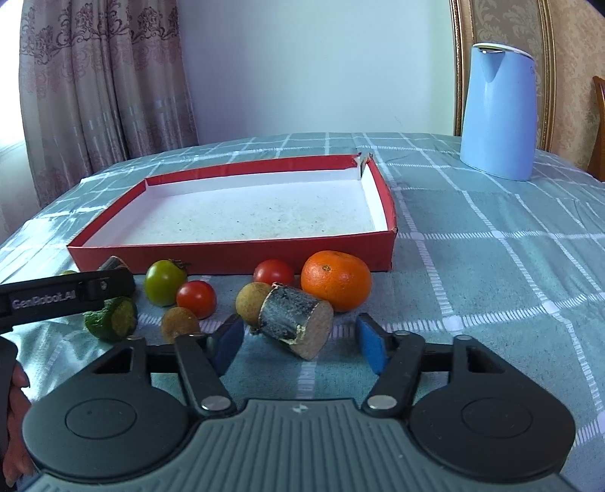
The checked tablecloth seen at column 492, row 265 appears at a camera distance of 7.8 inches.
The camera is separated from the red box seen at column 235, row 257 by 8.1 inches.
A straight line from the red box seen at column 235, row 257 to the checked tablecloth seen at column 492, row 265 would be 8.2 inches long.
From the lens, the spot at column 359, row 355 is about 5.8 inches away.
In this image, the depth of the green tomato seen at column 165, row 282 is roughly 7.2 inches.
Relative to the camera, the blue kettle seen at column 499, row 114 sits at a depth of 13.0 inches.
